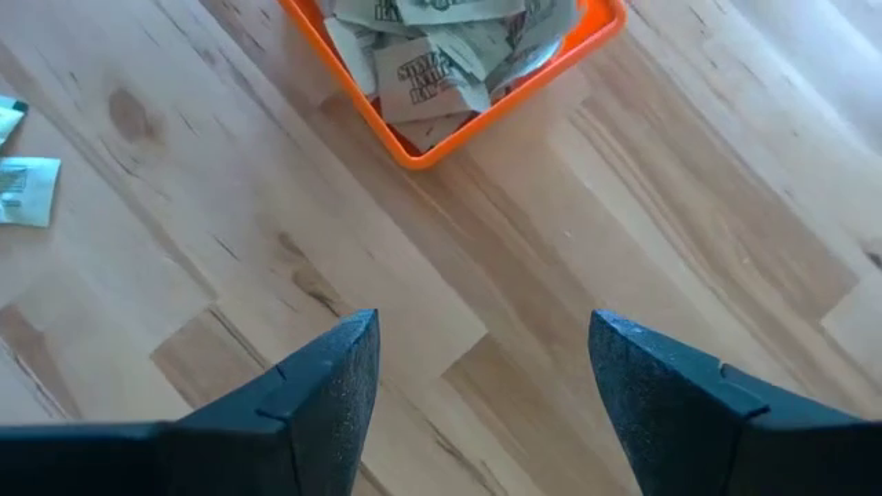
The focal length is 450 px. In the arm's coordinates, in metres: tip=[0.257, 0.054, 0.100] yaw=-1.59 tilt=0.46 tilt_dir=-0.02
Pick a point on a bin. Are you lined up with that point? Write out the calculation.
Bin: pixel (444, 86)
Going straight down, the gripper lands at: (467, 311)
Offset right in the image ≈ -0.012 m
Offset up in the image ≈ 0.099 m
Image right, in the arm's axes = (cos(yaw), sin(yaw)) = (cos(-1.59), sin(-1.59)) = (-0.019, -1.000)
Image up, in the arm's axes = (-sin(yaw), cos(yaw)) = (1.000, -0.019)
Move = offset right × image right + offset up × image up = -0.012 × (-0.019, -1.000) + 0.099 × (1.000, -0.019) = (0.099, 0.010) m
Goal = tip + move = (0.257, 0.054) + (0.099, 0.010) = (0.356, 0.064) m
Distance to move = √(0.099² + 0.010²) = 0.100 m
Lined up (within 0.02 m)? 0.100 ≥ 0.02, so no
